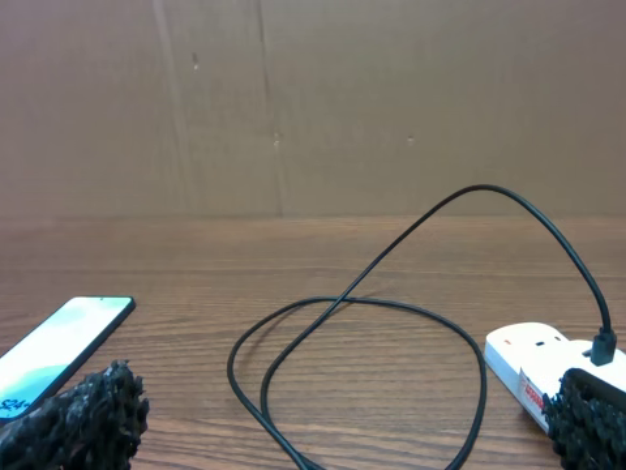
**Question:** Quick one: lateral offset from the jaws to the phone, in mm? No need to be exact.
**Answer:** left by 274

**Question:** Distance the end effector must still advance to come level with the phone, in mm? No need to be exact. Digits only.
**Answer:** 207

